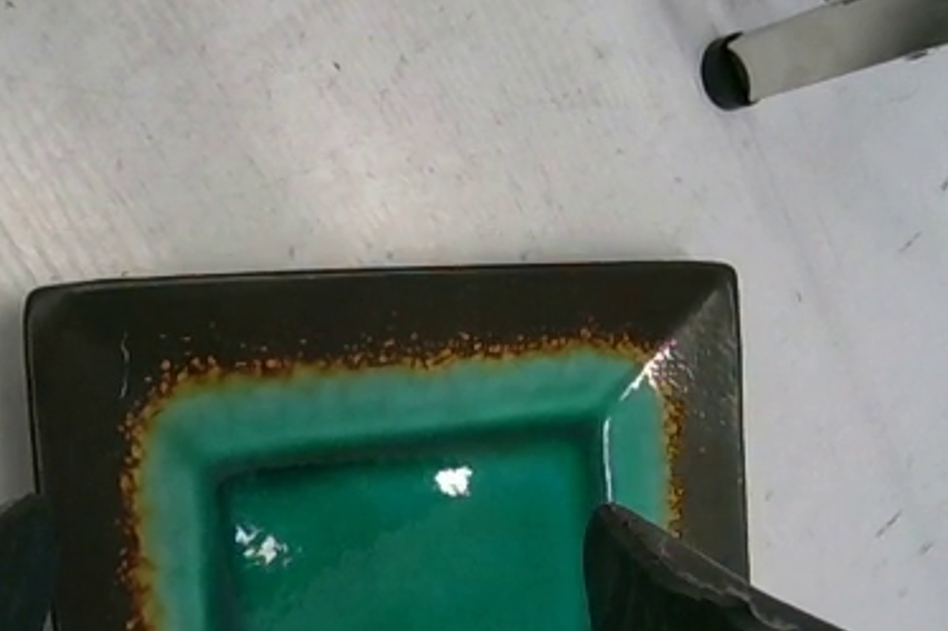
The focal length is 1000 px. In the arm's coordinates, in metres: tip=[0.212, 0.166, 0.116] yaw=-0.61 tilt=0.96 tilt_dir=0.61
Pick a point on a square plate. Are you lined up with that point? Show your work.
Square plate: at (325, 482)
Where the gripper would land if lowered straight down: (163, 482)
Offset right in the picture ≈ 0.043 m
Offset up in the picture ≈ -0.002 m
Picture right, in the arm's axes = (cos(yaw), sin(yaw)) = (cos(-0.61), sin(-0.61)) = (0.820, -0.573)
Picture up, in the arm's axes = (-sin(yaw), cos(yaw)) = (0.573, 0.820)
Move = offset right · picture right + offset up · picture up = 0.043 · (0.820, -0.573) + (-0.002) · (0.573, 0.820) = (0.034, -0.026) m
Goal = tip + move = (0.212, 0.166) + (0.034, -0.026) = (0.246, 0.140) m
Length of the move = √(0.034² + (-0.026)²) = 0.043 m
Lined up (within 0.02 m)? 0.043 ≥ 0.02, so no
